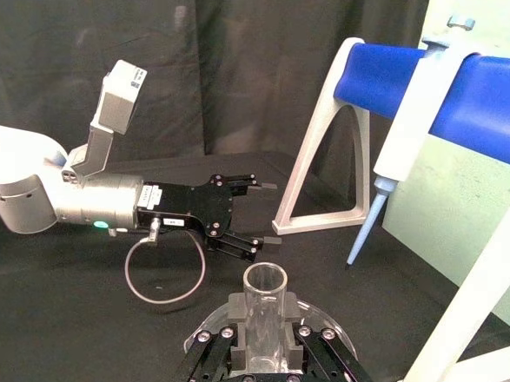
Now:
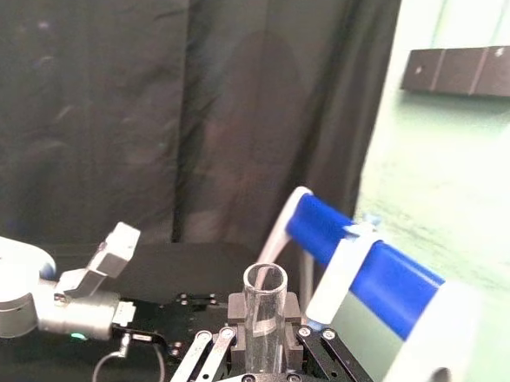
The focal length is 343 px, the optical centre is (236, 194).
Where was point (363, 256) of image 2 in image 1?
[450, 81]
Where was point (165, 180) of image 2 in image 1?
[188, 81]
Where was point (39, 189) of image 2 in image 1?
[55, 106]
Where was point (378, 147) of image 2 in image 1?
[439, 10]
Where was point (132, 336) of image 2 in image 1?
[162, 221]
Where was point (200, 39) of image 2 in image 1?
out of view
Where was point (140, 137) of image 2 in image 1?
[152, 31]
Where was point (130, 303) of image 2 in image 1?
[156, 186]
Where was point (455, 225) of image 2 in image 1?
out of view
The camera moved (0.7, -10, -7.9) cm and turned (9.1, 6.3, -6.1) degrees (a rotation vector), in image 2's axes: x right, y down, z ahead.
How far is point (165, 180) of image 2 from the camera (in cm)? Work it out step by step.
Same point in image 1: (188, 81)
Lens distortion: small
Without the rotation = (188, 81) rotated by (-9.1, -6.3, 6.1) degrees = (161, 131)
Shift in y = 131 − 180 = -49 px
Pixels from centre = 131 − 194 = -63 px
Depth = (focal length × move down − pixels from centre × move ahead) / shift = (343 × (-10) − (-63) × (-7.9)) / (-49) = (-3430 − 497.7) / (-49) = -3927.7 / (-49) = 80.2 cm
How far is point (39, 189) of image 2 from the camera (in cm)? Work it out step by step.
Same point in image 1: (55, 106)
Lens distortion: small
Without the rotation = (55, 106) rotated by (-9.1, -6.3, 6.1) degrees = (19, 137)
Shift in y = 137 − 189 = -52 px
Pixels from centre = 137 − 194 = -57 px
Depth = (focal length × move down − pixels from centre × move ahead) / shift = (343 × (-10) − (-57) × (-7.9)) / (-52) = (-3430 − 450.3) / (-52) = -3880.3 / (-52) = 74.6 cm
